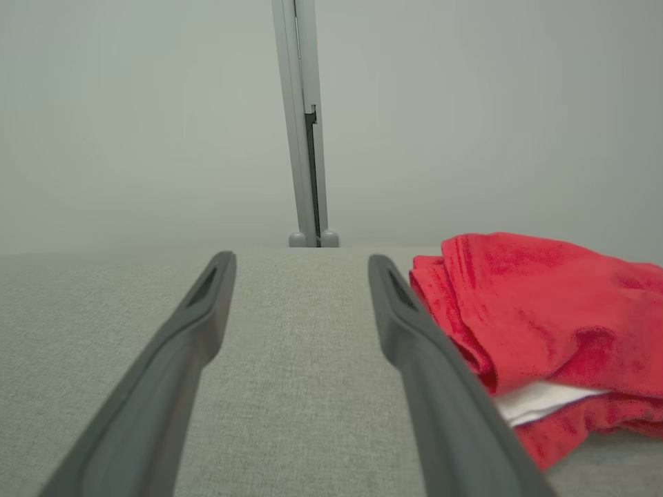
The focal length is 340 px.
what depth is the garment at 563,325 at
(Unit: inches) 7.3 inches
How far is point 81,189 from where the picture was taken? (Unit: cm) 74.4 centimeters
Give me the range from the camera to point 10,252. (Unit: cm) 87.1 centimeters
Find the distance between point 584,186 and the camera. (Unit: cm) 64.9 centimeters
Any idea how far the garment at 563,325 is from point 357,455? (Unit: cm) 13.6 centimeters
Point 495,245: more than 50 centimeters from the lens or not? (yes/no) no
